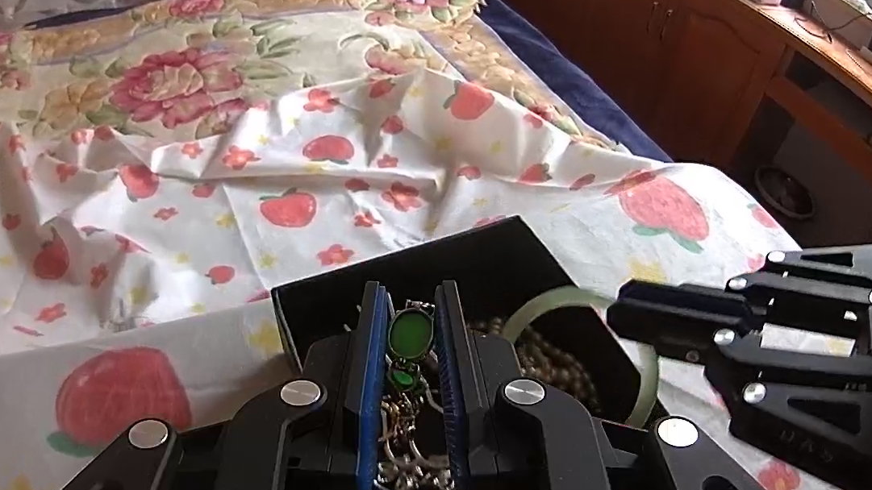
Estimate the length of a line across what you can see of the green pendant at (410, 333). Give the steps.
True span ≈ 1.3 cm
Opposite edges: (410, 306), (410, 359)
Apparent span = 359 − 306 = 53 px
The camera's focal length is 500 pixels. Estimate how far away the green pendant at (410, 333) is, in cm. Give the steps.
Distance = focal length × true span / apparent span = 500 × 1.3 / 53 = 12.3 cm
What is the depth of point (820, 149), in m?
1.180
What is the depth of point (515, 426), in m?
0.074
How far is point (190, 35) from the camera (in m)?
1.015
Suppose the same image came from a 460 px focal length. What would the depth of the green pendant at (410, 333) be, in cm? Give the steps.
Distance = focal length × true span / apparent span = 460 × 1.3 / 53 = 11.3 cm
